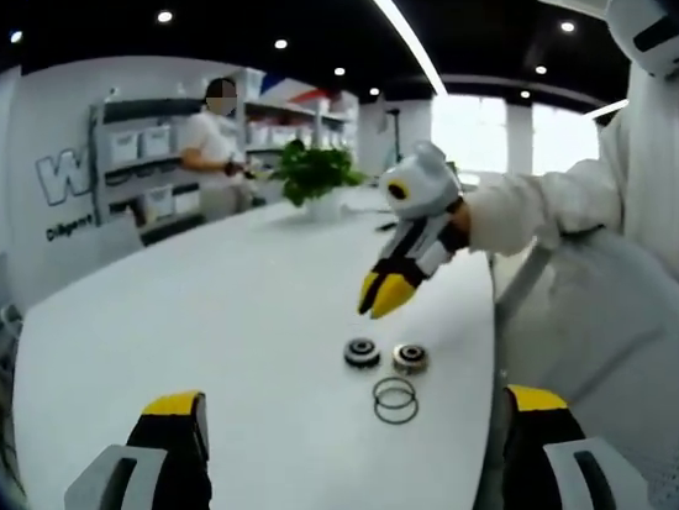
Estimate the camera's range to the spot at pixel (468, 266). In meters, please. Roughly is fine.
Depth: 0.54 meters.

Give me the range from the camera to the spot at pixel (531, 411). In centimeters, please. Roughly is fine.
Maybe 6 centimeters.

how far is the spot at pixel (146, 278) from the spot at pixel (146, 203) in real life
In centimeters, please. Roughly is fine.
Straight line: 174 centimeters.

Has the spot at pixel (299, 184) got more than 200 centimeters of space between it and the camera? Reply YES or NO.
NO

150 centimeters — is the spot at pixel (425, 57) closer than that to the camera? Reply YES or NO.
NO

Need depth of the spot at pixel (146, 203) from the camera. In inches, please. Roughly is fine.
Estimated at 70 inches.

